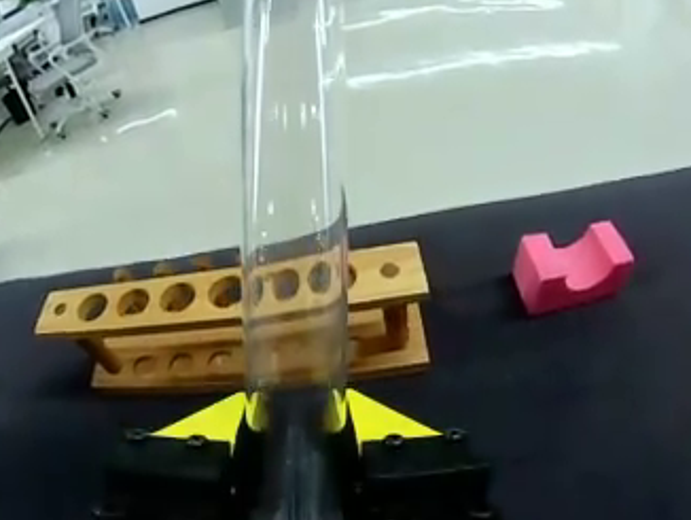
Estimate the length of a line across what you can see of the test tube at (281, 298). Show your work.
Actual size: about 2.2 cm
Edge pixels: (244, 298), (346, 298)
Apparent size = 346 - 244 = 102 px
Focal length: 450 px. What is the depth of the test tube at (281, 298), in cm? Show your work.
Distance from the camera = focal length * actual size / apparent size = 450 * 2.2 / 102 = 9.7 cm
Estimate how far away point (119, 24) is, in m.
4.515
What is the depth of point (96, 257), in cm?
168.6
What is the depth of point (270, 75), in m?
0.095
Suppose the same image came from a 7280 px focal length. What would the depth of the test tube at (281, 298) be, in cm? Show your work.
Distance from the camera = focal length * actual size / apparent size = 7280 * 2.2 / 102 = 157.0 cm
